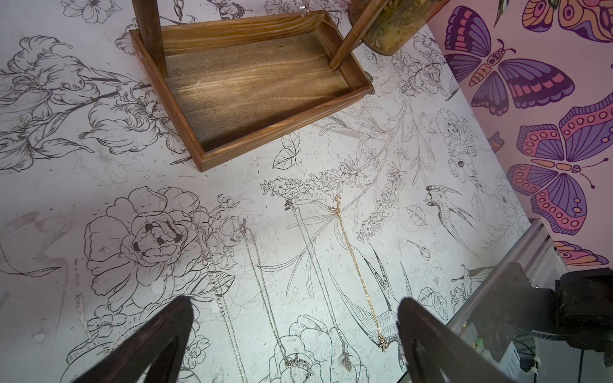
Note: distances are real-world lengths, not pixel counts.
What is the distance between the spot at (44, 108) and the spot at (461, 71), measured point to point?

850 mm

From the viewpoint of this shot, is the spot at (295, 93) under 780 mm away? Reply YES or NO.

YES

Does the spot at (436, 354) lie farther from the camera than the spot at (461, 71)? Reply YES or NO.

NO

Answer this for the image: the spot at (373, 156) closer to the camera than the spot at (488, 72)? Reply YES or NO.

YES

How far into the scene is the spot at (325, 303), counting from the camera?

264 mm

The spot at (44, 108) is how far from the camera?

205 mm

